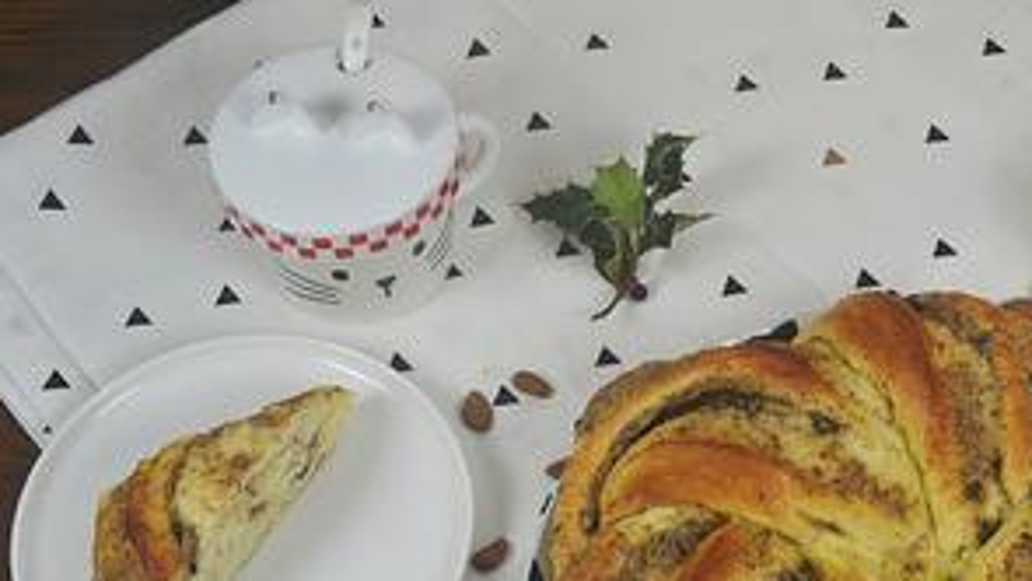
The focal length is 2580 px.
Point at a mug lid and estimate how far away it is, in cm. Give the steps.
Pixel: (334, 141)
Edges: (211, 155), (456, 127)
Apparent span = √((456 - 211)² + (155 - 127)²) = 247 px
Actual span ≈ 10.1 cm
Distance = focal length · actual span / apparent span = 2580 · 10.1 / 247 = 105.5 cm
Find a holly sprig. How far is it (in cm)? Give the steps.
Pixel: (624, 211)
Edges: (585, 246), (694, 138)
Apparent span = √((694 - 585)² + (246 - 138)²) = 153 px
Actual span ≈ 6.7 cm
Distance = focal length · actual span / apparent span = 2580 · 6.7 / 153 = 113.0 cm
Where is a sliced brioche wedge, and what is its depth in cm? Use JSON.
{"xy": [201, 516], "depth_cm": 102.7}
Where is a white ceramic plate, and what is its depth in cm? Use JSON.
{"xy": [299, 572], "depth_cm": 106.8}
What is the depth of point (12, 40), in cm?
120.7
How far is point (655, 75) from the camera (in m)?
1.212
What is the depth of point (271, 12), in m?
1.218
